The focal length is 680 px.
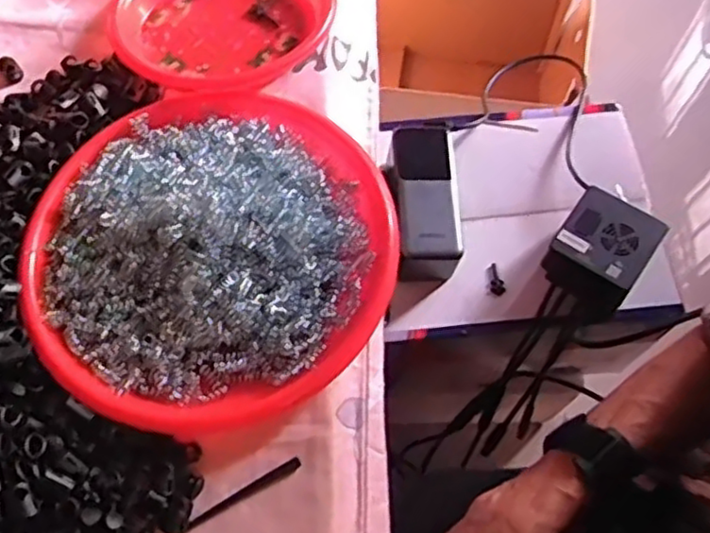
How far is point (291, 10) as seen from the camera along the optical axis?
516 mm

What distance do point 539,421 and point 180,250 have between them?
627 millimetres

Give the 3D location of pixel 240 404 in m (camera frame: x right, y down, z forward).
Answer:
(-0.066, 0.079, 0.387)

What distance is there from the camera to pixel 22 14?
1.762ft

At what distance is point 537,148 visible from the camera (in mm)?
659

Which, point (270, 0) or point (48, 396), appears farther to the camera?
point (270, 0)

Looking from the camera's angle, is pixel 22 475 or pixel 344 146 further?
pixel 344 146

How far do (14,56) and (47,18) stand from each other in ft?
0.141

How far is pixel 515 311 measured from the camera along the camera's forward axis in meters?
0.589

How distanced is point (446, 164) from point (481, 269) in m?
0.098

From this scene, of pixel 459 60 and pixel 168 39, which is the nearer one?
pixel 168 39

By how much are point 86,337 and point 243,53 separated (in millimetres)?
235

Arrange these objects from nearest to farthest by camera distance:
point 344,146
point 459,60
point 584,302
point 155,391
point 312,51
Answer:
1. point 155,391
2. point 344,146
3. point 312,51
4. point 584,302
5. point 459,60

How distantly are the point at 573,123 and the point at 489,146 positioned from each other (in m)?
0.096

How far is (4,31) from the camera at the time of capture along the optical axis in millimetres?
531

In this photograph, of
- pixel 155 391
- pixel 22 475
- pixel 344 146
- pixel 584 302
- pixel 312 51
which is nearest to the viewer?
pixel 22 475

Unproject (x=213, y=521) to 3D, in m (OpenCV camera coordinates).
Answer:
(-0.078, 0.140, 0.374)

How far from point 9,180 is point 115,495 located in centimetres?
21.3

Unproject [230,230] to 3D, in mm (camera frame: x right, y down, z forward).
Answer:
(-75, -22, 412)

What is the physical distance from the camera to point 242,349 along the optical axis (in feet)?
1.320

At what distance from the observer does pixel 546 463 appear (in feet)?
1.356

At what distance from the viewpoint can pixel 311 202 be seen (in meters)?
0.434

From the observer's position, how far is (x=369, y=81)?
0.516 m
